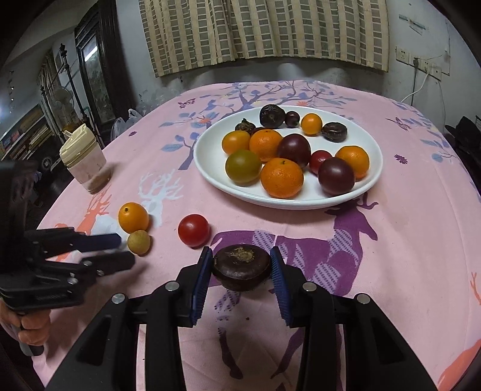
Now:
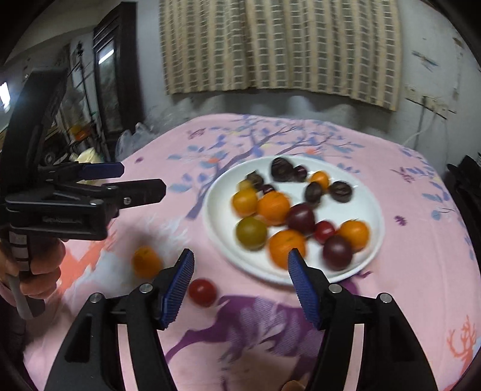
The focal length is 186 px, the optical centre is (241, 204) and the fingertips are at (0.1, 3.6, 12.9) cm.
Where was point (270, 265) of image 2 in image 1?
[266, 195]
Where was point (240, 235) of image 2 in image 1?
[231, 167]
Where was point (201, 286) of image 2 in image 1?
[192, 221]
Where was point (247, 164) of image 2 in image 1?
[237, 115]
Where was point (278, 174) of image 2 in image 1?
[268, 121]
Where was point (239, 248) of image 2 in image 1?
[232, 183]
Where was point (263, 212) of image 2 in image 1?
[254, 149]
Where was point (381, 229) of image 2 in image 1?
[381, 162]
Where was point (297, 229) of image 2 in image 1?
[290, 159]
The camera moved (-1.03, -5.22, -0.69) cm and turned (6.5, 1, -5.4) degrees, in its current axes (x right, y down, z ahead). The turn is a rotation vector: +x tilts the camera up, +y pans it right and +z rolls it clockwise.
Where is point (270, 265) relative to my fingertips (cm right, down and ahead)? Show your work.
Match in image 1: (266, 195)
Lens distortion: small
With the camera's turn undone = (266, 195) rotated by (-6.5, -1, 5.4) degrees = (262, 218)
Shift in y = 218 - 265 = -47 px
Pixels from centre = 218 - 204 = 14 px
Depth = (focal length × move down - pixels from centre × move ahead) / shift = (186 × (-5.22) - 14 × (-0.69)) / (-47) = (-970.92 - (-9.66)) / (-47) = -961.26 / (-47) = 20.5 cm
Right of the camera ≈ 3.3 cm
Down from the camera ≈ 7.0 cm
Offset = (right, down, depth) - fingertips = (3.3, 7.0, 20.5) - (0.1, 3.6, 12.9) = (3.2, 3.4, 7.6) cm
Between the fingers? no
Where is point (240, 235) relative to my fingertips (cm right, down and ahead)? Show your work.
Match in image 1: (231, 167)
Lens distortion: small
With the camera's turn undone = (231, 167) rotated by (-6.5, -1, 5.4) degrees = (230, 188)
Shift in y = 188 - 235 = -47 px
Pixels from centre = 188 - 204 = -16 px
Depth = (focal length × move down - pixels from centre × move ahead) / shift = (186 × (-5.22) - (-16) × (-0.69)) / (-47) = (-970.92 - 11.04) / (-47) = -981.96 / (-47) = 20.9 cm
Right of the camera = (x - centre x) × depth / focal length = (240 - 241) × 20.9 / 186 = -0.1 cm
Down from the camera = (y - centre y) × depth / focal length = (235 - 204) × 20.9 / 186 = 3.5 cm
Offset = (right, down, depth) - fingertips = (-0.1, 3.5, 20.9) - (0.1, 3.6, 12.9) = (-0.2, -0.1, 8.0) cm
Between the fingers? no
